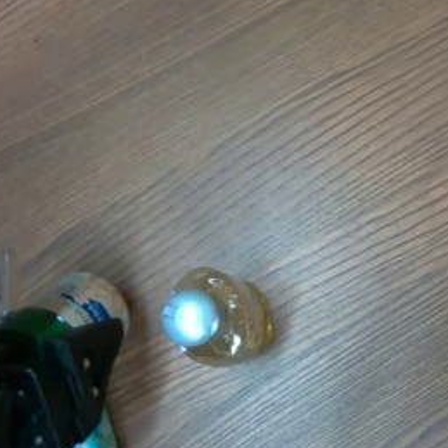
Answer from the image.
Would you mind estimating how wide the bottle at (217,319) is? 6.0 cm
